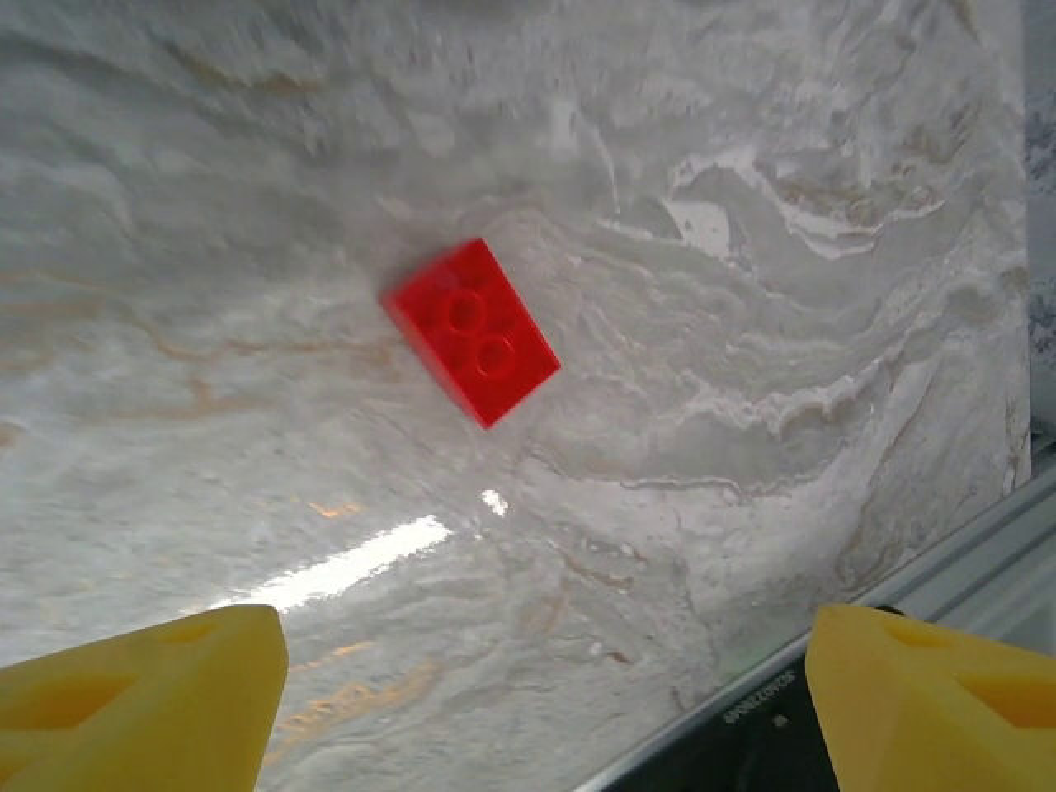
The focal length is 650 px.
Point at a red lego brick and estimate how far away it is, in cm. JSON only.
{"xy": [459, 312], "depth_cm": 18.6}
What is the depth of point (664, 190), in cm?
24.0
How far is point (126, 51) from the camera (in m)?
0.160
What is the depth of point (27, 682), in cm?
6.8
